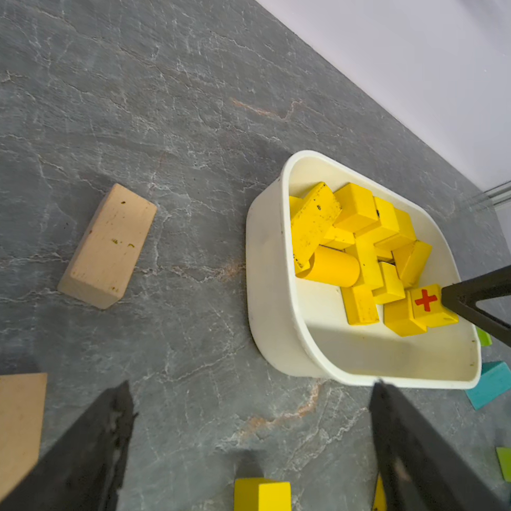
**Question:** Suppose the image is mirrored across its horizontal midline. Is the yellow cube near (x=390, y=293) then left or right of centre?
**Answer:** Right

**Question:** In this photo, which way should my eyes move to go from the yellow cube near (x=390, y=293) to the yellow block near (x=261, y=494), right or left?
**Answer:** Left

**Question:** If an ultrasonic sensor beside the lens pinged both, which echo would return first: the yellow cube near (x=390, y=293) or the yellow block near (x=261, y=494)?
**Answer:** The yellow block

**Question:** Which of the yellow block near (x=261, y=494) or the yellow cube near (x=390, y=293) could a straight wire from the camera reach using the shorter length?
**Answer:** The yellow block

